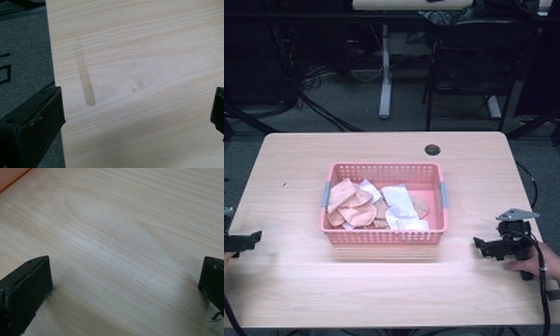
### between pixel (24,83) and pixel (6,10) which is further from camera
Pixel (6,10)

### What's the distance from my viewpoint to the grey floor near (19,59) (inches)?
37.9 in

### distance from the grey floor near (19,59) to pixel (6,10) (inches)?
18.0 in

